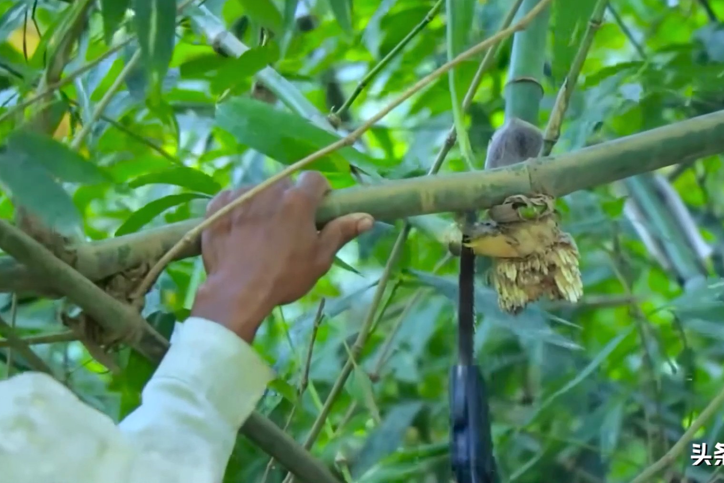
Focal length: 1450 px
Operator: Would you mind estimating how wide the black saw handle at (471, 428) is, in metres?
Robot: 0.035 m
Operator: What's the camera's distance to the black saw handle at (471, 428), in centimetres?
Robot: 124.1 cm
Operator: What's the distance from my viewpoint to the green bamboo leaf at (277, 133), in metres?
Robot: 1.310 m
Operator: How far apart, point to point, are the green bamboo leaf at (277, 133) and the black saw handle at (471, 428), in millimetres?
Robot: 316 mm
